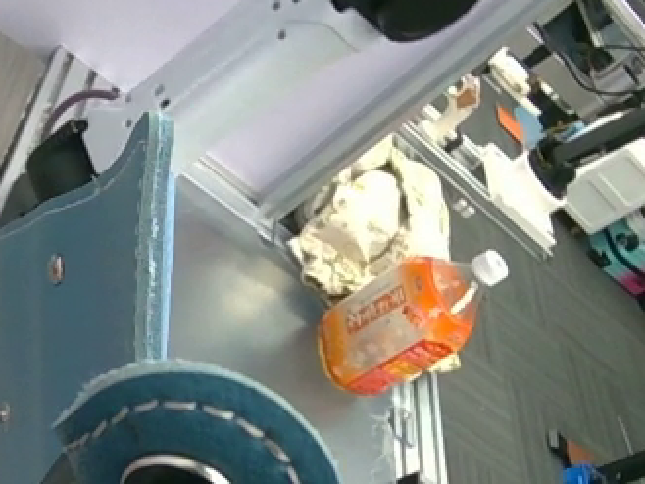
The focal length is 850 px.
Which one is closer to the lens, the surface at x=469, y=353 or the surface at x=361, y=314, in this image? Answer in a sentence.
Of the two, the surface at x=469, y=353 and the surface at x=361, y=314, the one nearest the camera is the surface at x=361, y=314.
Could you estimate how far the surface at x=93, y=98 is from the camera in m? Answer in a sentence.
The surface at x=93, y=98 sits 0.823 m from the camera.
Where along the depth axis is the surface at x=38, y=38, counting from the camera in m? Answer in a sentence.
The surface at x=38, y=38 is at a depth of 0.850 m.
I need to know which is nearer the camera, the surface at x=453, y=273 or the surface at x=500, y=234. Answer in a sentence.
Measured from the camera, the closer of the surface at x=453, y=273 and the surface at x=500, y=234 is the surface at x=453, y=273.
Check whether the distance from the camera to the surface at x=14, y=204 is below 1.3 m. (yes/no)
Yes
Checking: how far is the surface at x=361, y=314 from the surface at x=453, y=273 in m? Answer in a sentence.
The surface at x=453, y=273 lies at a distance from the surface at x=361, y=314 of about 0.099 m.
